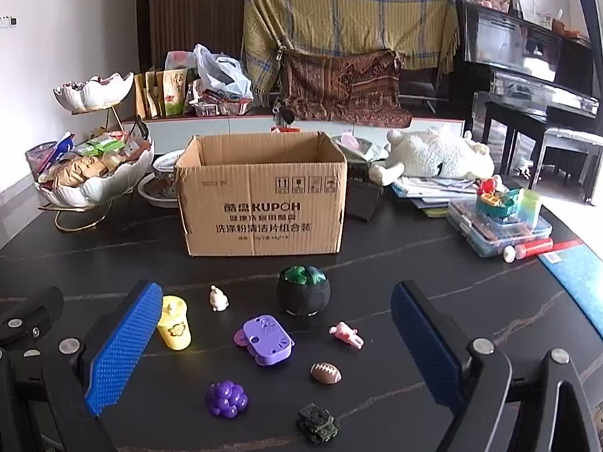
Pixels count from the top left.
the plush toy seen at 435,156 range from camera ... 59 centimeters.
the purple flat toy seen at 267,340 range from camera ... 29 centimeters.
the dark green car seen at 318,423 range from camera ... 20 centimeters.
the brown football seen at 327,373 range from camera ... 26 centimeters.
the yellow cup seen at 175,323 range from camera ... 28 centimeters.
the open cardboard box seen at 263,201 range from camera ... 41 centimeters.
